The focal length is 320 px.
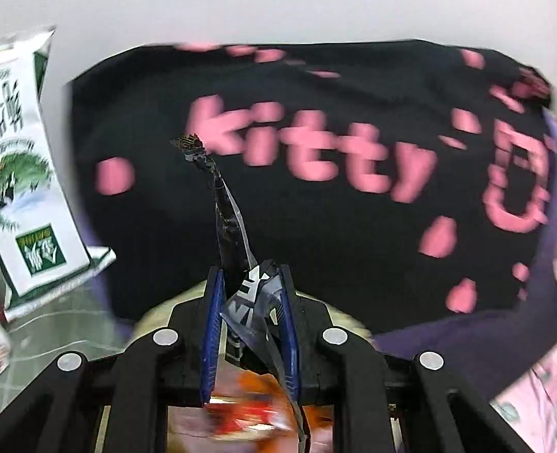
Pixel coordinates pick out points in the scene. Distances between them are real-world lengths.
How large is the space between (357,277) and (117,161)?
0.306 metres

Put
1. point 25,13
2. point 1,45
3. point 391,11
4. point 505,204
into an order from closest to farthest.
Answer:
1. point 1,45
2. point 25,13
3. point 391,11
4. point 505,204

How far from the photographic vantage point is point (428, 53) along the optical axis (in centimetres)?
40.6

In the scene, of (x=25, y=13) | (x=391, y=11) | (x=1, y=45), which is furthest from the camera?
(x=391, y=11)

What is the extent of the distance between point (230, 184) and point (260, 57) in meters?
0.154

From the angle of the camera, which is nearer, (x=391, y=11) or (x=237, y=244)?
(x=237, y=244)

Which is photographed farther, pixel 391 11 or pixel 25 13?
pixel 391 11

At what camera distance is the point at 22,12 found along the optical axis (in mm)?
216

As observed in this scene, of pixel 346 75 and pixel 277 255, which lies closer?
pixel 277 255

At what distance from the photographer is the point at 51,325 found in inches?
12.49

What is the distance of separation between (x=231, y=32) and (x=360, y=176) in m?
0.234

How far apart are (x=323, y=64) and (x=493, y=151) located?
316mm

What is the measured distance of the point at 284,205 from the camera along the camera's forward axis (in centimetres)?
31.8

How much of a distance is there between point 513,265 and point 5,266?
78.8 cm

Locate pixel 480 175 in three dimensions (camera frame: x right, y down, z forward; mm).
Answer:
(317, -71, 417)

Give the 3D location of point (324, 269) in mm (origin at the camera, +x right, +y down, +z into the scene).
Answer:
(51, 48, 351)

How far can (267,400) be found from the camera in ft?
0.744

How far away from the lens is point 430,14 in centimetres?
41.2

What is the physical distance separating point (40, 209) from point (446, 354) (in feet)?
2.165

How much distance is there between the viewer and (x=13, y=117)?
117 mm

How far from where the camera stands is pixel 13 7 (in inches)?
8.13

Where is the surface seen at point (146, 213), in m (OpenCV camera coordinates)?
(-0.130, -0.011, 0.294)

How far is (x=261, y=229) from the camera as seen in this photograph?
12.43 inches
